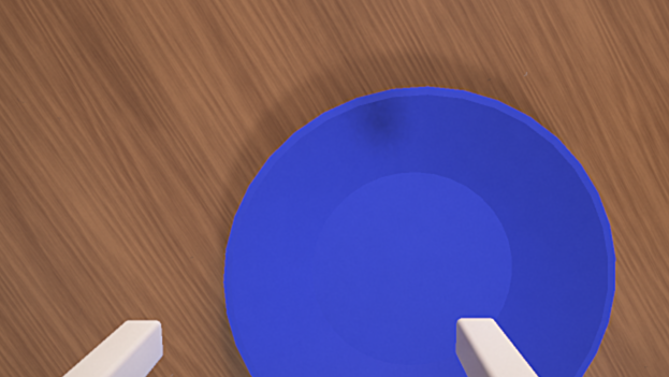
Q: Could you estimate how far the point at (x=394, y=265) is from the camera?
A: 20.1 cm
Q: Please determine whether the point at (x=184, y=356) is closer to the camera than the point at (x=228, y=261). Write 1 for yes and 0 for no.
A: 0
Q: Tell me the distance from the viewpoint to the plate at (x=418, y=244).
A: 20.0 cm
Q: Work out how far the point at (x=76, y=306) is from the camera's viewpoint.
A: 21.0 cm
